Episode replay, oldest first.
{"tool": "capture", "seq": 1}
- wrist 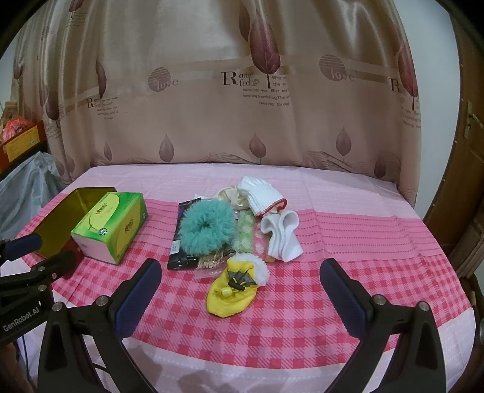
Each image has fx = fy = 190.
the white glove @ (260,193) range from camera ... 0.31 meters
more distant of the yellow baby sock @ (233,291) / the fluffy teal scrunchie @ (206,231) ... The fluffy teal scrunchie
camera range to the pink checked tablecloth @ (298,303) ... 0.20 meters
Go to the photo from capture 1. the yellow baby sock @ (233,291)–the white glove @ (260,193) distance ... 0.16 meters
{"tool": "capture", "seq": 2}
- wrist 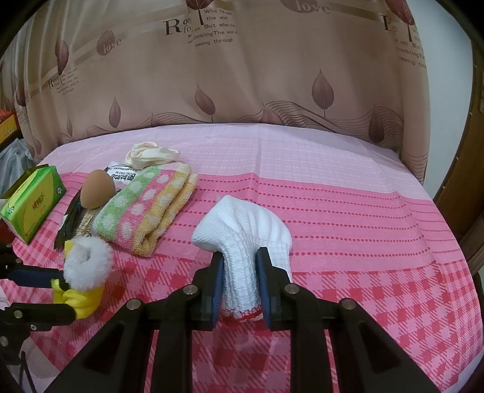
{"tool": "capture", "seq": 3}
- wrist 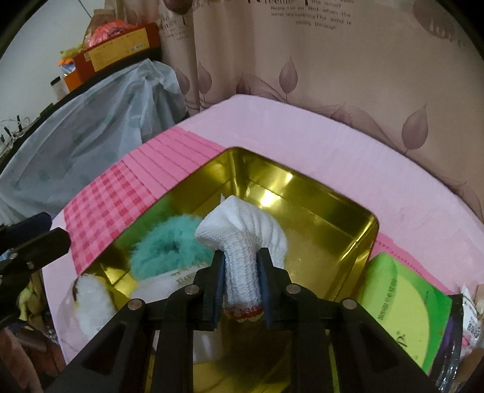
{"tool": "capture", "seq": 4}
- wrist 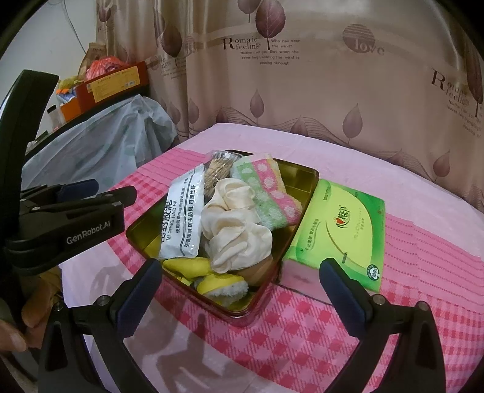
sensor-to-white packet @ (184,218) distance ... 0.20 meters
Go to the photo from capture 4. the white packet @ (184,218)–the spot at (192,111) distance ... 0.48 meters
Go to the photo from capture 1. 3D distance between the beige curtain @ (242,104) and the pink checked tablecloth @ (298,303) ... 0.47 meters
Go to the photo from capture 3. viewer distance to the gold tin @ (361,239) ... 0.15 meters
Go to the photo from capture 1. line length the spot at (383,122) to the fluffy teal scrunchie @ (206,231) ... 0.58 meters
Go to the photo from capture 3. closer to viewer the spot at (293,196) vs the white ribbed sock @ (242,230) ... The white ribbed sock @ (242,230)
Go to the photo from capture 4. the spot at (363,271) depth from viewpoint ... 0.13 meters
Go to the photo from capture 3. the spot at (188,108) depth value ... 0.53 meters
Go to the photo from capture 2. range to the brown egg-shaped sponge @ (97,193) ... 0.17 meters
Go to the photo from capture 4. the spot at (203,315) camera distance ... 0.16 meters
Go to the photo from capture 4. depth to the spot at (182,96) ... 0.56 meters
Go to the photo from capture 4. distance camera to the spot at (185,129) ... 0.63 meters
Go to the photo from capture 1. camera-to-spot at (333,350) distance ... 0.14 meters
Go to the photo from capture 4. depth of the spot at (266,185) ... 0.23 meters
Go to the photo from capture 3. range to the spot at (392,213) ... 0.18 meters
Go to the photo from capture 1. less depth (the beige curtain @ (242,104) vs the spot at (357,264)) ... The spot at (357,264)
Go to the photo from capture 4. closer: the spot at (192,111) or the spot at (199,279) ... The spot at (199,279)
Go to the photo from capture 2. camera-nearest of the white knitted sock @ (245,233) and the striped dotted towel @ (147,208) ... The white knitted sock
